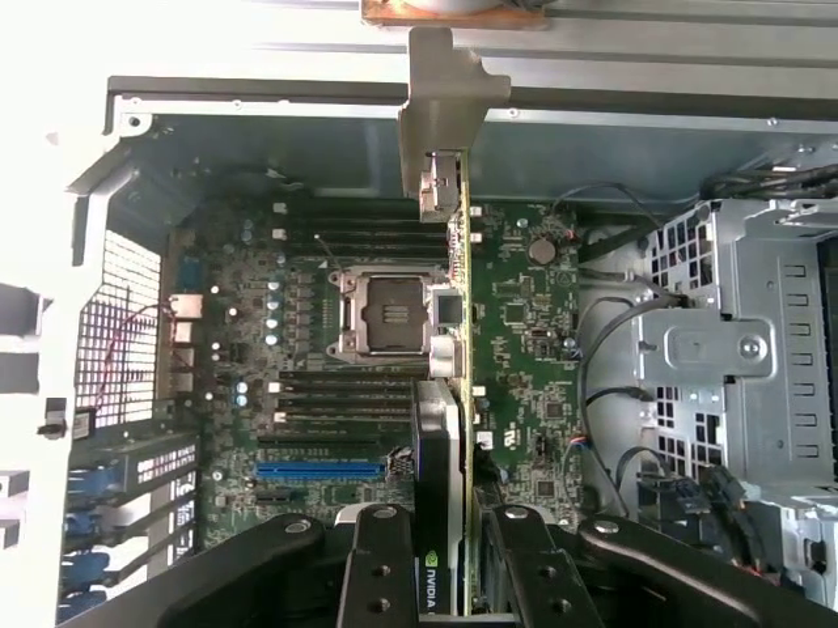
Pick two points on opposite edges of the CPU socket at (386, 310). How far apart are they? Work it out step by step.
Physical span ≈ 7.4 cm
Opposite edges: (385, 363), (387, 266)
Span in the image = √((387 − 385)² + (363 − 266)²) = 97 px
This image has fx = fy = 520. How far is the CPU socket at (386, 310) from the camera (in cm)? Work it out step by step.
Depth = focal length × physical span / span in the image = 520 × 7.4 / 97 = 39.7 cm
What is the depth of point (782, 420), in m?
0.318
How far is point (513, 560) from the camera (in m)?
0.087
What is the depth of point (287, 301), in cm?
39.2
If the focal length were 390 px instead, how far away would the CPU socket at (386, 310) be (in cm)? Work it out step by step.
Depth = focal length × physical span / span in the image = 390 × 7.4 / 97 = 29.8 cm
